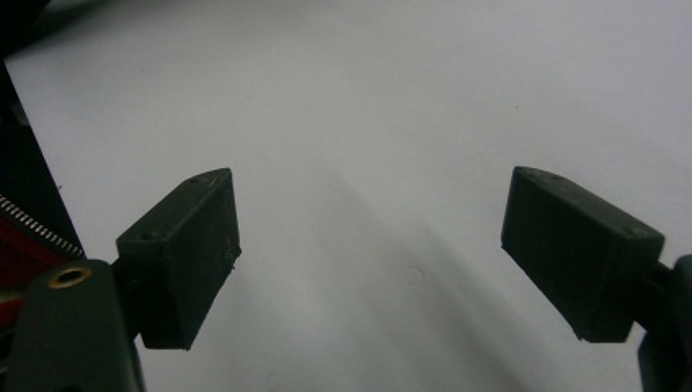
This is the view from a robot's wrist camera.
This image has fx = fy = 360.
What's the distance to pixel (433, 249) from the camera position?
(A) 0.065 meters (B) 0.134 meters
(B) 0.134 meters
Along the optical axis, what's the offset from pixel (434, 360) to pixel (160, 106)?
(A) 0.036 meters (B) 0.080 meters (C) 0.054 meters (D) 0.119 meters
(B) 0.080 meters
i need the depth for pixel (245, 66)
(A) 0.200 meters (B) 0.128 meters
(A) 0.200 meters
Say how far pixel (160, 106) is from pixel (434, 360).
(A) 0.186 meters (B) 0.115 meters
(A) 0.186 meters
